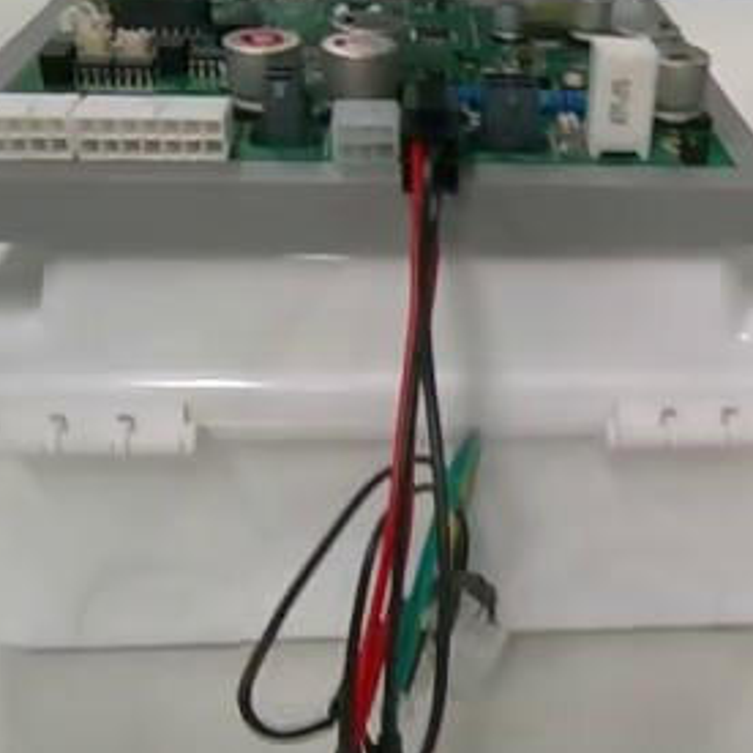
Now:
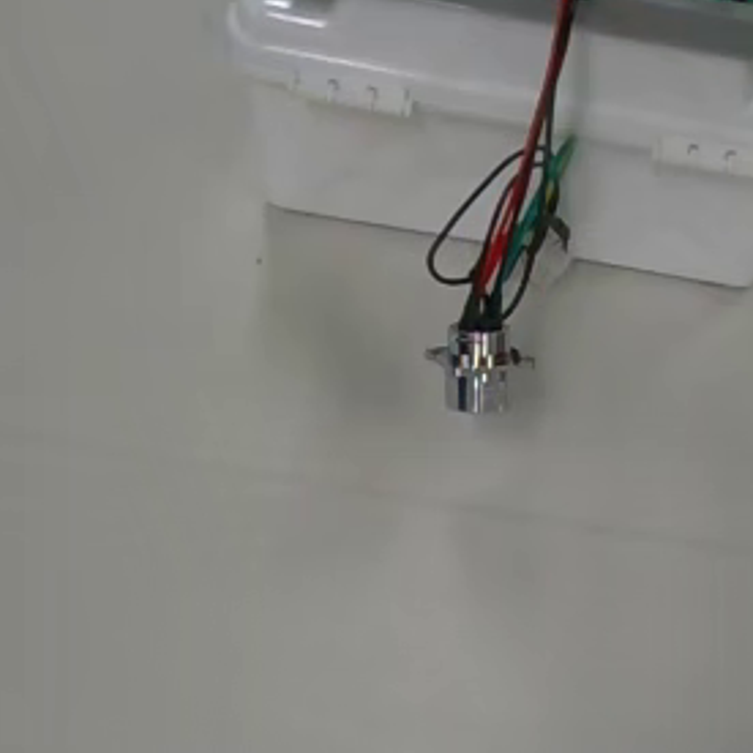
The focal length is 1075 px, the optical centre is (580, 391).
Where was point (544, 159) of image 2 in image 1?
[432, 478]
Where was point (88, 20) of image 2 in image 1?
out of view
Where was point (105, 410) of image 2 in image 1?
out of view
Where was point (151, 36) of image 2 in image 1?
out of view
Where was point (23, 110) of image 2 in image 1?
out of view
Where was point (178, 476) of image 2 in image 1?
out of view
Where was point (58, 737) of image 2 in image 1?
out of view
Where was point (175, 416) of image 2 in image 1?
out of view
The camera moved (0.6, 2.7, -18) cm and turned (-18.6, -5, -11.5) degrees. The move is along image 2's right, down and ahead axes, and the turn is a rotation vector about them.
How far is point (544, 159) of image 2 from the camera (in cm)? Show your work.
Match in image 1: (432, 478)
Lens distortion: small
Without the rotation = (432, 478) rotated by (18.6, 5, 11.5) degrees = (545, 104)
Shift in y = 104 − 159 = -55 px
Pixels from centre = 104 − 391 = -287 px
Depth = (focal length × move down − pixels from centre × move ahead) / shift = (1075 × 2.7 − (-287) × (-18)) / (-55) = (2902.5 − 5166) / (-55) = -2263.5 / (-55) = 41.2 cm
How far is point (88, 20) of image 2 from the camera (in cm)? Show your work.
Match in image 1: out of view, so can't triangulate
Depth by eye ≈ 55.2 cm
